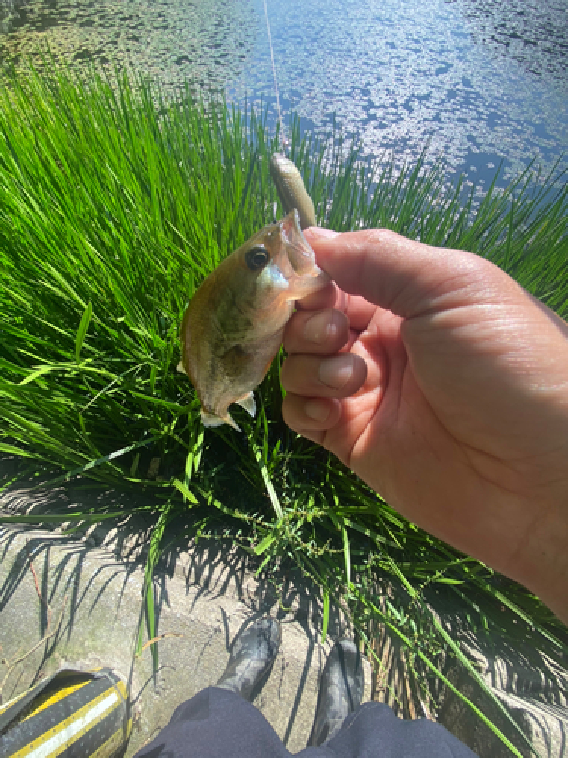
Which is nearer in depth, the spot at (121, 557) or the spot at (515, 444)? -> the spot at (515, 444)
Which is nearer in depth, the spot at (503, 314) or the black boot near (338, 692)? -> the spot at (503, 314)
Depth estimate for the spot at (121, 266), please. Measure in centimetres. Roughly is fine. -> approximately 112 cm
